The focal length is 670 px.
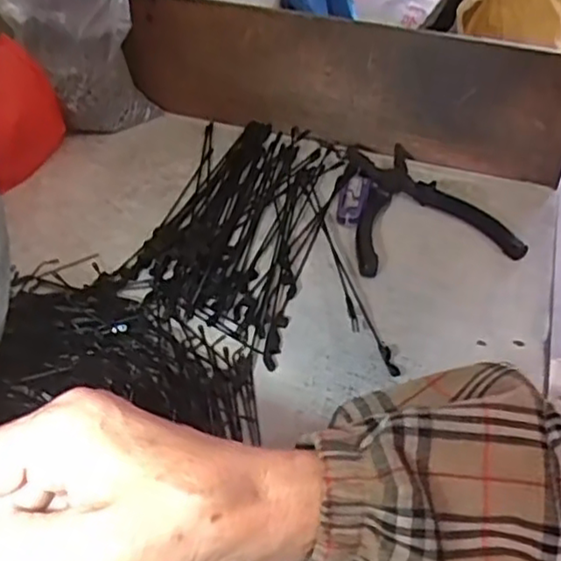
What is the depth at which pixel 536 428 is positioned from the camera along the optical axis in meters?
0.254

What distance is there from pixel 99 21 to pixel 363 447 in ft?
1.513

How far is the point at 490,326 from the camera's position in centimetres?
43.7

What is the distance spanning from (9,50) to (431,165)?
0.373m

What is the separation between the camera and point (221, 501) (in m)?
0.229

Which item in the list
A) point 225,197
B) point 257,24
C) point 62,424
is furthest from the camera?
point 257,24

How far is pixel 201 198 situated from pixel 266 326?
16.3 cm

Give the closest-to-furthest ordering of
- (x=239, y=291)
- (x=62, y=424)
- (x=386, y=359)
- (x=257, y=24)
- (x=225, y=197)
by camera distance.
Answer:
(x=62, y=424) < (x=386, y=359) < (x=239, y=291) < (x=225, y=197) < (x=257, y=24)

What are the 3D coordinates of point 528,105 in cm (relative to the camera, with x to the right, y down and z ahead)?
(20.9, -14.8, 56.4)

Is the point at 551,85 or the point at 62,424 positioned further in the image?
the point at 551,85

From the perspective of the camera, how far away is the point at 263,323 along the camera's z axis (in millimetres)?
416

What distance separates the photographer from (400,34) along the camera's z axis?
561 mm

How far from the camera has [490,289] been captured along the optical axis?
469 millimetres

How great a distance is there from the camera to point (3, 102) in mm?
522

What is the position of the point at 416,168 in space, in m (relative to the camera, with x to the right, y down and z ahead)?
(0.123, -0.102, 0.609)

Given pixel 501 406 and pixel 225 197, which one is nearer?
pixel 501 406

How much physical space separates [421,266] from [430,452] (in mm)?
258

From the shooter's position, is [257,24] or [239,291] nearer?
[239,291]

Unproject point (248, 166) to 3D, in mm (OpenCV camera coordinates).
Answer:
(-27, -99, 580)

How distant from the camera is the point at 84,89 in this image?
0.581 meters

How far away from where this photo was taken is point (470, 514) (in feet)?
0.811

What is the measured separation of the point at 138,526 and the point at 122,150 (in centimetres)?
44.8

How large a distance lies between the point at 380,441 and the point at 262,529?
5.2cm
